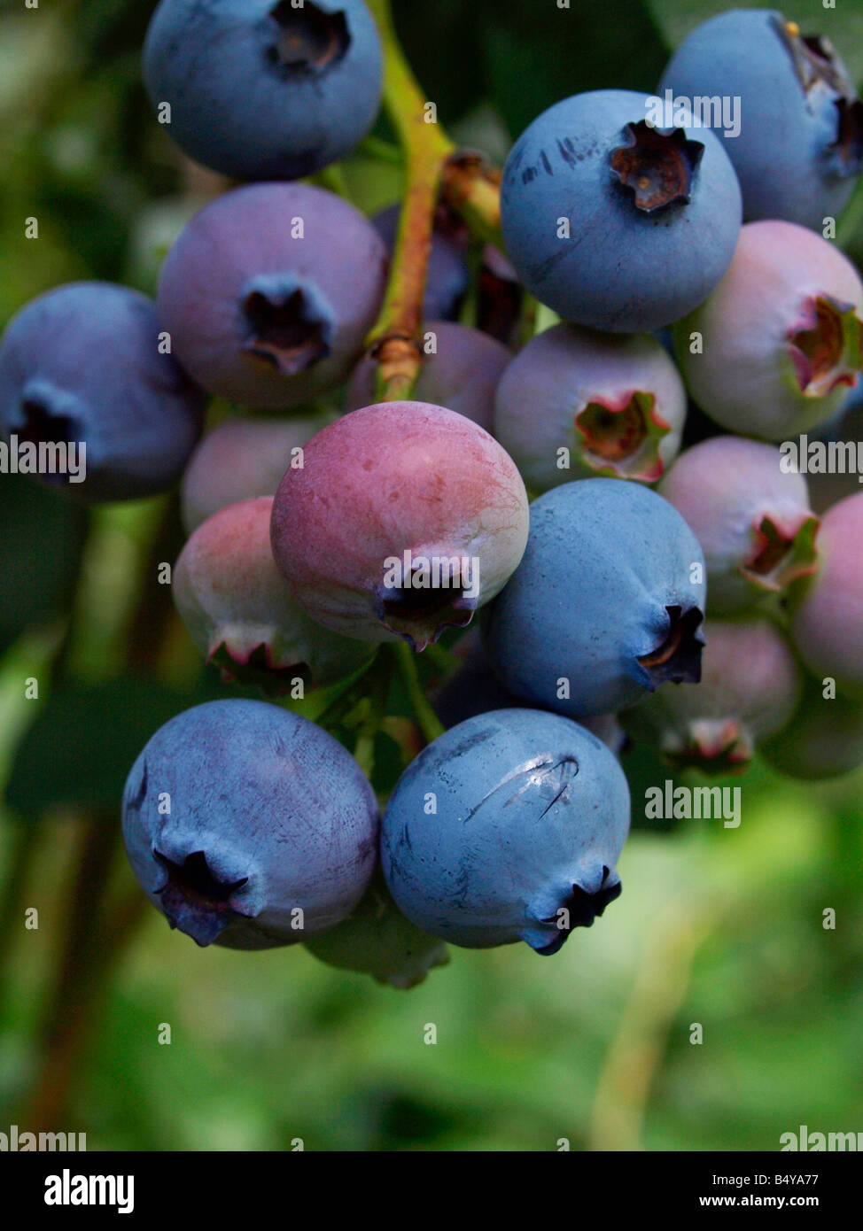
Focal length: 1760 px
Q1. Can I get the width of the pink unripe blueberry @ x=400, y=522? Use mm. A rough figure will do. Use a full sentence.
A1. A gripper closing on the pink unripe blueberry @ x=400, y=522 needs an opening of about 15 millimetres.

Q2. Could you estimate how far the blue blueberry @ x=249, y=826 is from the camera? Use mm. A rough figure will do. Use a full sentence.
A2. The range from the camera to the blue blueberry @ x=249, y=826 is 106 millimetres.

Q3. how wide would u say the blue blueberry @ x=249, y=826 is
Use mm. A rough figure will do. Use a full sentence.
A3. To grasp the blue blueberry @ x=249, y=826, the gripper must open about 16 millimetres.

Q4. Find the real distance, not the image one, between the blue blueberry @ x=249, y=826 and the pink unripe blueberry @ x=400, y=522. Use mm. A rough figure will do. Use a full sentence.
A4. The blue blueberry @ x=249, y=826 and the pink unripe blueberry @ x=400, y=522 are 21 millimetres apart.

